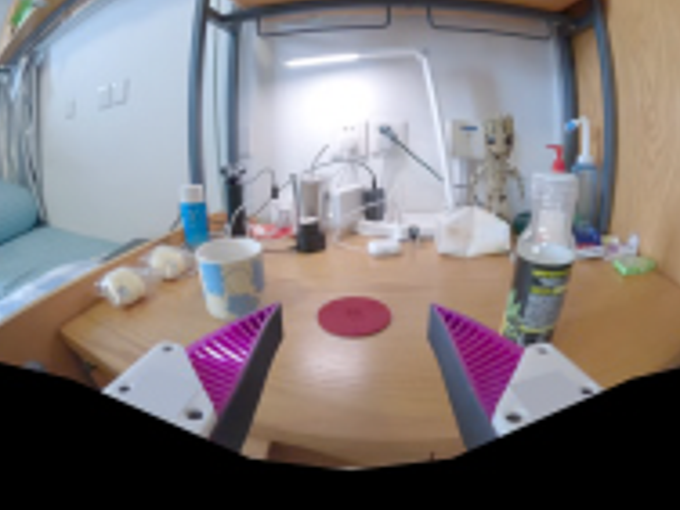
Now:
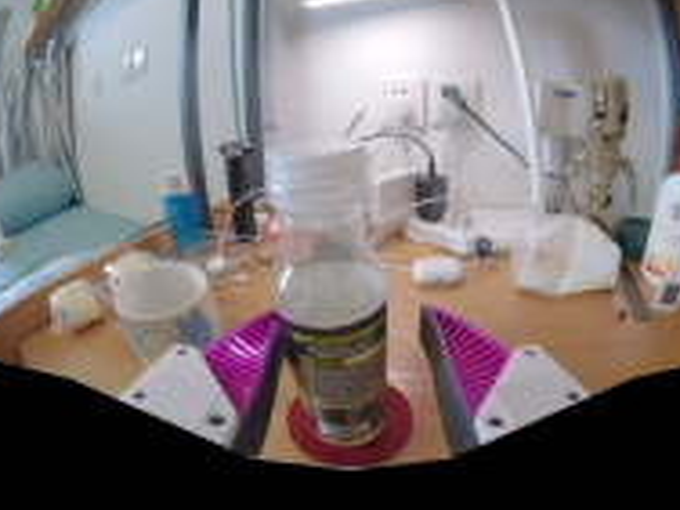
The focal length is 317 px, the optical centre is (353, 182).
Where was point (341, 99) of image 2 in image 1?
[304, 135]
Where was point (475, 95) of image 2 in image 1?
[403, 132]
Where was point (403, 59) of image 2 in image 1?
[351, 106]
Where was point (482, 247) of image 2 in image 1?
[413, 232]
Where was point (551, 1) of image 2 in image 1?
[464, 60]
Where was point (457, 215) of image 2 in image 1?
[393, 216]
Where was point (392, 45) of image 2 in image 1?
[344, 95]
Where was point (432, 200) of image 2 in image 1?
[375, 204]
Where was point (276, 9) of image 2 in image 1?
[253, 60]
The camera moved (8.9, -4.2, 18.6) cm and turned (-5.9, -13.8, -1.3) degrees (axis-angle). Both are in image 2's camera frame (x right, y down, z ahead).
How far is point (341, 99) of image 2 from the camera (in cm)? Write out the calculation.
Match in image 1: (304, 135)
Lens distortion: small
Without the rotation = (304, 135) rotated by (5.9, 13.8, 1.3) degrees = (382, 101)
Disparity in x = 382 - 341 = 41 px
Pixels from centre = 382 - 353 = 29 px
Depth = (focal length * move right - pixels from centre * move ahead) / disparity = (317 * 8.9 - 29 * 18.6) / 41 = (2821.3 - 539.4) / 41 = 2281.9 / 41 = 55.7 cm
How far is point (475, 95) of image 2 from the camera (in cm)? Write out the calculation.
Match in image 1: (403, 132)
Lens distortion: too large to triangulate
Depth: about 48.0 cm
